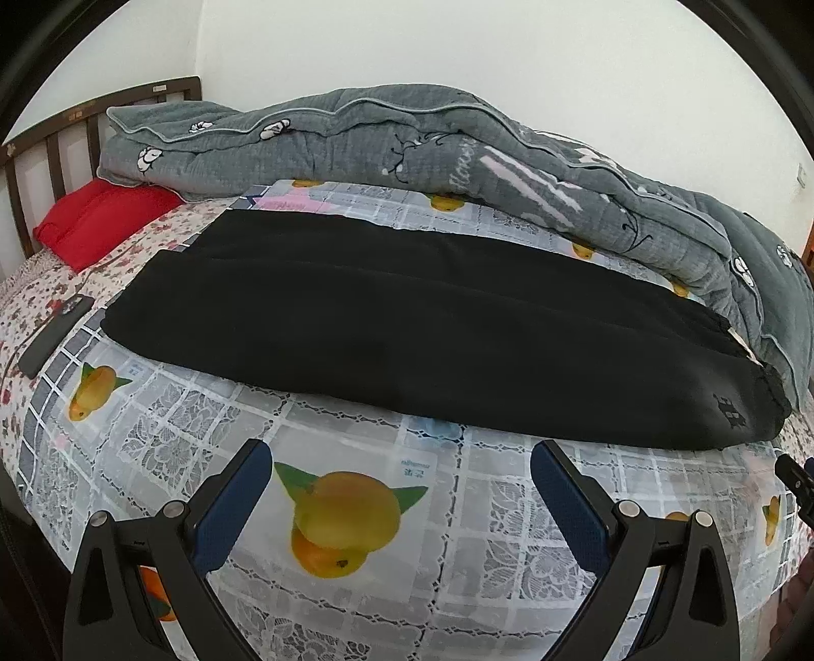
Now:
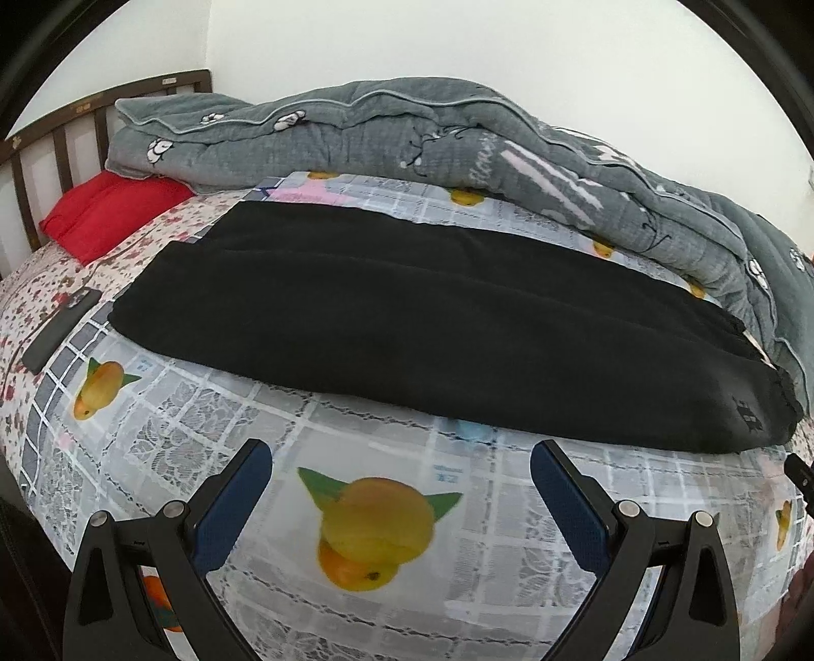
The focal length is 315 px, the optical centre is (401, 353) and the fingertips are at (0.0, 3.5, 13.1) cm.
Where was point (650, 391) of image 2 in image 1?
[626, 390]
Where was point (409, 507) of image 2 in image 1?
[377, 499]
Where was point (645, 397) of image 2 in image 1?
[620, 396]
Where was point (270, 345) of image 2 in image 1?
[252, 350]
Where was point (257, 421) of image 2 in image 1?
[239, 420]
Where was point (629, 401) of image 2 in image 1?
[603, 399]
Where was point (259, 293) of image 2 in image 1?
[243, 300]
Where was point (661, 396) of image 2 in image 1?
[636, 395]
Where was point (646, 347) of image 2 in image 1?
[622, 346]
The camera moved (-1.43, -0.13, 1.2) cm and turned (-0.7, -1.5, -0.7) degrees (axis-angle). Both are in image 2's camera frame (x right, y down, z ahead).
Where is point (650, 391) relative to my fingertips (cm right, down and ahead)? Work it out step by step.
In image 1: (626, 390)
Lens distortion: too large to triangulate
Depth by eye ≈ 20.6 cm
Right of the camera ≈ 21.5 cm
Down from the camera ≈ 3.2 cm
Offset = (right, down, depth) - fingertips = (21.5, 3.2, 20.6) - (0.0, 3.5, 13.1) = (21.5, -0.3, 7.5) cm
Would the fingertips close on that exact spot? no
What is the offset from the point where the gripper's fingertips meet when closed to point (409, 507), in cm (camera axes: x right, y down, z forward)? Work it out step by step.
In image 1: (377, 499)
Lens distortion: too large to triangulate
Depth by eye ≈ 15.0 cm
Right of the camera ≈ 0.4 cm
Down from the camera ≈ 8.0 cm
Offset = (right, down, depth) - fingertips = (0.4, 8.0, 15.0) - (0.0, 3.5, 13.1) = (0.4, 4.5, 1.9) cm
Would the fingertips close on that exact spot? no
